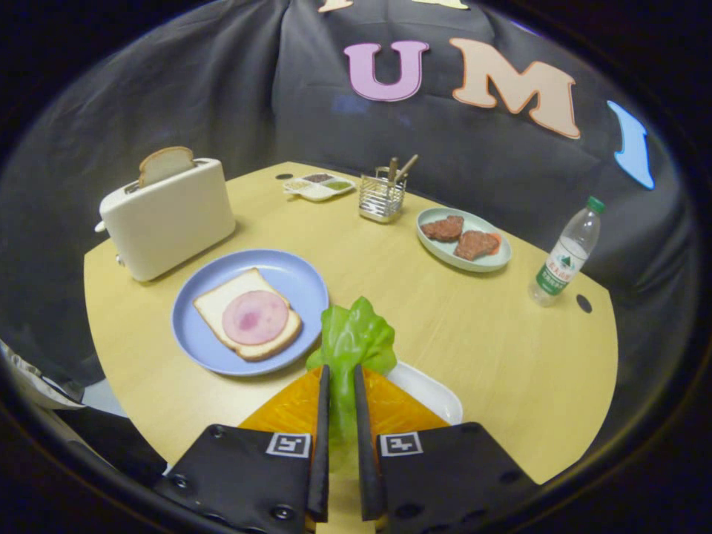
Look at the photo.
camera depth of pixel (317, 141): 78 centimeters.
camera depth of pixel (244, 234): 45 centimeters.
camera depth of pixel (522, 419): 20 centimeters.
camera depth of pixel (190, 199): 31 centimeters.
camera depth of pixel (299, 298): 32 centimeters.
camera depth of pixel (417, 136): 61 centimeters.
